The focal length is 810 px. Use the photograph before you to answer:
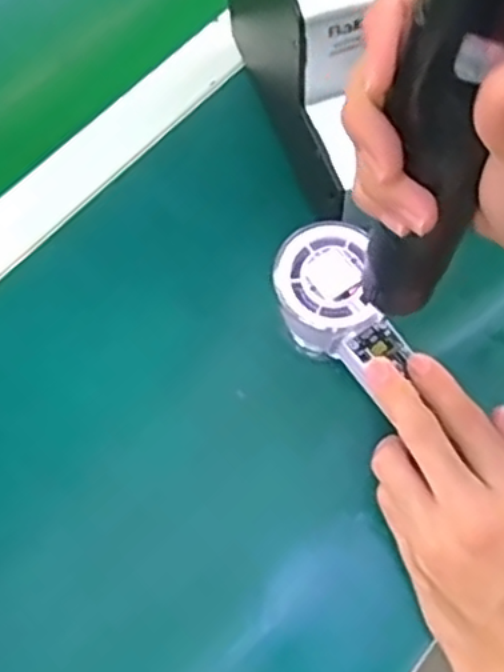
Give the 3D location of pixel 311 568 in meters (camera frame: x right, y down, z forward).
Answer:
(0.030, 0.113, 0.411)

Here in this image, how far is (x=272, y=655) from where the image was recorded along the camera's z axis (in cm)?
39.9

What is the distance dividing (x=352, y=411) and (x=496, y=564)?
0.113 m

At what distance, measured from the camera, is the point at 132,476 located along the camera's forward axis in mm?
433

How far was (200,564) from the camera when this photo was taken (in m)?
0.417

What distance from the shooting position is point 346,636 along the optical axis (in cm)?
39.6

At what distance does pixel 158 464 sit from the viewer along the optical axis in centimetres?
43.4

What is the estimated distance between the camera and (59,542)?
423mm

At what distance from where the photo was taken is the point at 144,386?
17.68 inches

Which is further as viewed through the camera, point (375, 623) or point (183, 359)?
point (183, 359)

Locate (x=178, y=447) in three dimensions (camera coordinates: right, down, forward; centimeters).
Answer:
(-3.8, 5.7, 43.6)

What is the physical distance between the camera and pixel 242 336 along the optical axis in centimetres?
45.0

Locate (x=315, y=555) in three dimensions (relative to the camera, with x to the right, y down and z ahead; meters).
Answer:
(0.032, 0.107, 0.413)

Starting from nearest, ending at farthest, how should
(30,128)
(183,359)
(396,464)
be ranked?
(396,464), (183,359), (30,128)

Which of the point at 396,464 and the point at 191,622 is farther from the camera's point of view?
the point at 191,622

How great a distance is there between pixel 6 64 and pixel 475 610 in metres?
0.481

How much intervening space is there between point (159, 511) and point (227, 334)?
98 mm

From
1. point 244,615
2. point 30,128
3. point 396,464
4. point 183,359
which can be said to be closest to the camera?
point 396,464

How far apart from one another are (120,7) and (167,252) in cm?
22.2

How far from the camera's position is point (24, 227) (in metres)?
0.522

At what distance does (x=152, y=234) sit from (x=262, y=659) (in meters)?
0.235

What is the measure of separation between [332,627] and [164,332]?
6.86 inches

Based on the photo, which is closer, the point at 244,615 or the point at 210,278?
the point at 244,615
